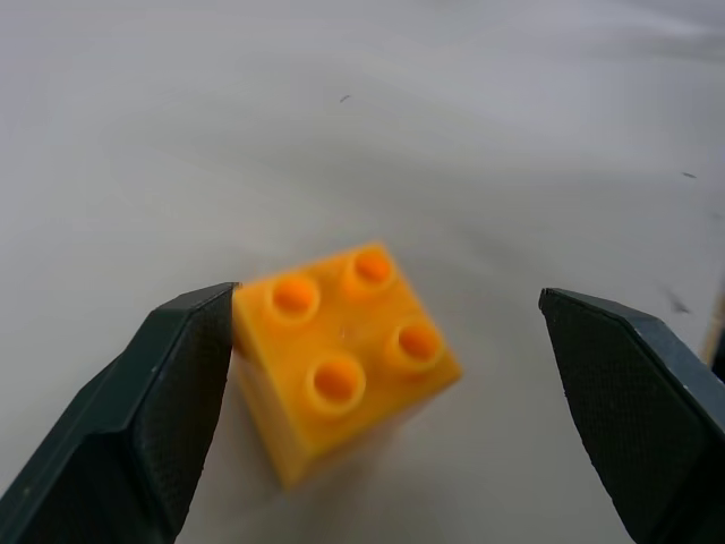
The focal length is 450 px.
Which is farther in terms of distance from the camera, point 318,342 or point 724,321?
point 724,321

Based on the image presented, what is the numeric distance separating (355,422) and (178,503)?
0.099 feet

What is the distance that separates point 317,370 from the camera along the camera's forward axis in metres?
0.08

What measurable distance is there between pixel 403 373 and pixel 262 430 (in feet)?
0.12

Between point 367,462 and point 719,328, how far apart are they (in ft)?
0.42

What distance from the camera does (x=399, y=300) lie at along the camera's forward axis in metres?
0.09

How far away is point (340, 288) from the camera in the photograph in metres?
0.09

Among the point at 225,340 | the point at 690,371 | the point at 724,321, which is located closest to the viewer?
the point at 690,371

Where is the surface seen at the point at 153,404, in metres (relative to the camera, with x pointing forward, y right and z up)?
(0.062, -0.029, -0.018)

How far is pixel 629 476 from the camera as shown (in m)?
0.07

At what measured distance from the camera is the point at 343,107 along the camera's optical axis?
0.525ft

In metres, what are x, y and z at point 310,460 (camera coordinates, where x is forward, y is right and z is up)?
(0.078, -0.009, -0.033)

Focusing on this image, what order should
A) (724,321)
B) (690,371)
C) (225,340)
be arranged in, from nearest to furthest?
(690,371), (225,340), (724,321)

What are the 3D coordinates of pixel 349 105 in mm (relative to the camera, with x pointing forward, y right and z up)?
(161, -5, 61)

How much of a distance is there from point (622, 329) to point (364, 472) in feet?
0.19

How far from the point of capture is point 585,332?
3.24 inches

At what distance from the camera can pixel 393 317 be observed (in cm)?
9.1

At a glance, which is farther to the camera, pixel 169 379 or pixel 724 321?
pixel 724 321

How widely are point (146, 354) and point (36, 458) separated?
0.058 feet

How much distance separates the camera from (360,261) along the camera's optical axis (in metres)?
0.10

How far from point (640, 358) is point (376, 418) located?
1.72 inches

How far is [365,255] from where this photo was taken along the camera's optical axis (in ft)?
0.32
